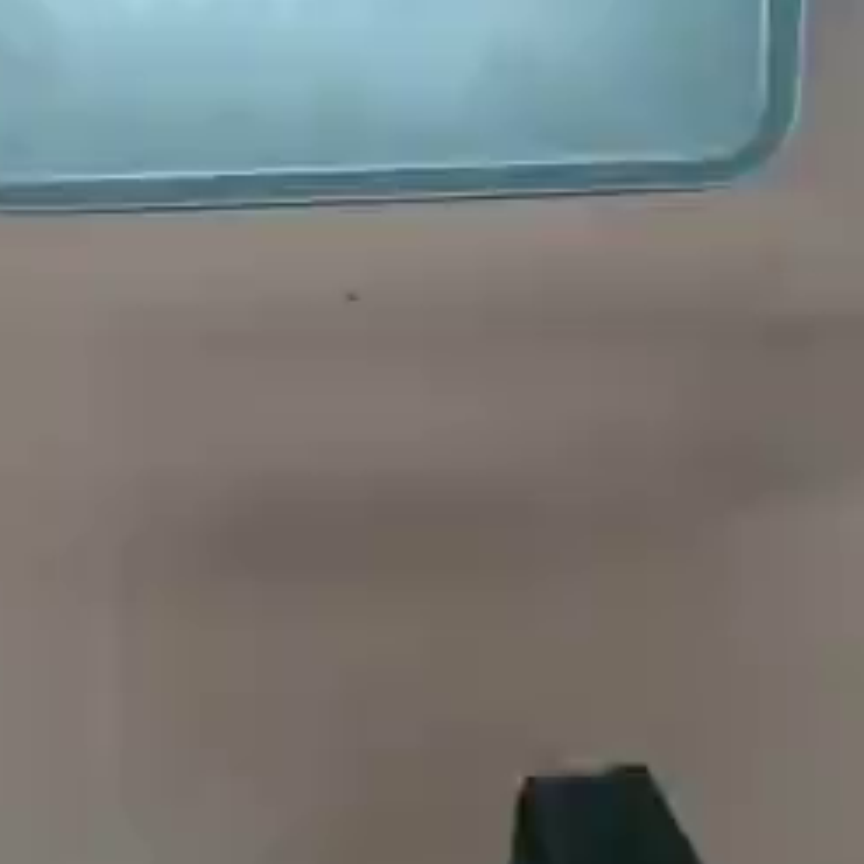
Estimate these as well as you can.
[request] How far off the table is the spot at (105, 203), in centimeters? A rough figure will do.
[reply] Around 0 cm.
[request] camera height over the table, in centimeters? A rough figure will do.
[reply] Around 55 cm.
